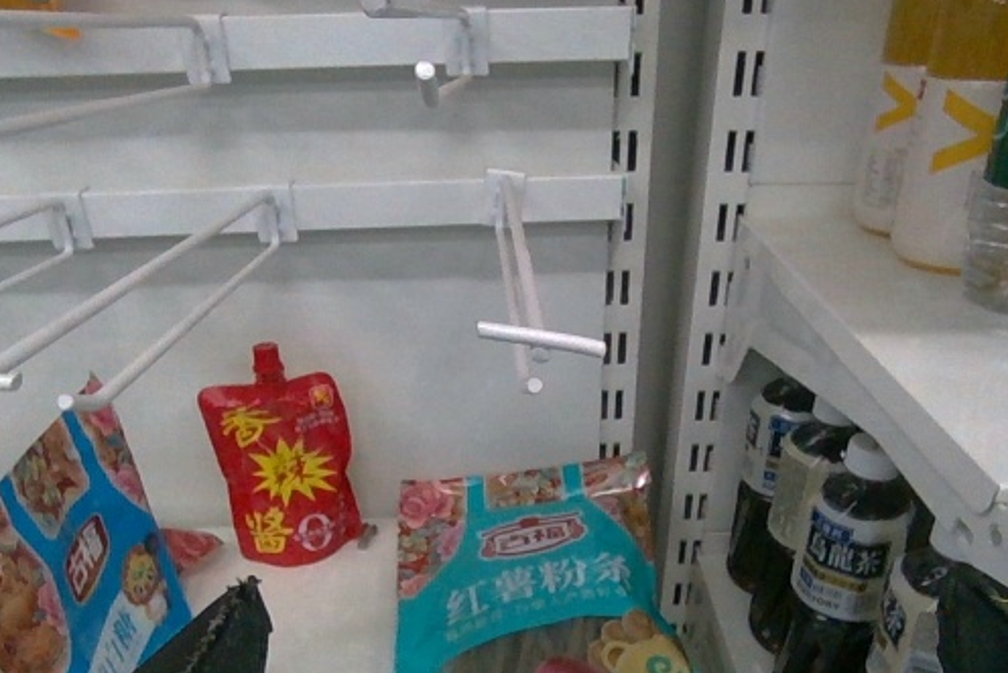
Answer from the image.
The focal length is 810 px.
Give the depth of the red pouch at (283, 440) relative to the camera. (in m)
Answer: Depth: 0.583 m.
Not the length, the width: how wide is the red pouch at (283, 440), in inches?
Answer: roughly 3.7 in
